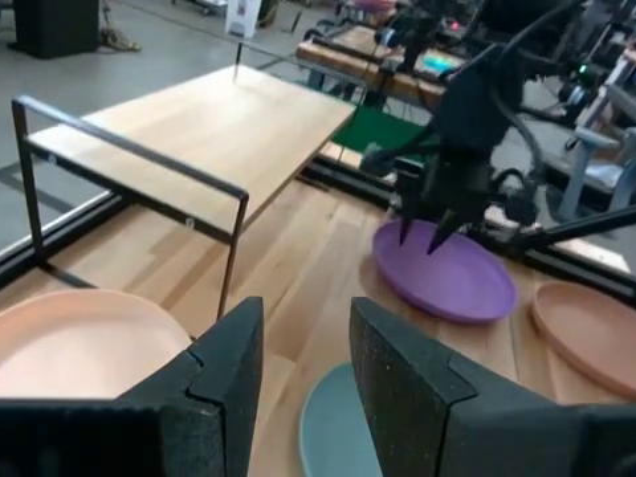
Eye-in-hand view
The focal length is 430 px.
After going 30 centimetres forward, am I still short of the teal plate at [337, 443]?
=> No.
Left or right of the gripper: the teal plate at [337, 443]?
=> Right.
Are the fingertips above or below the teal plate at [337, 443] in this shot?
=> Above.
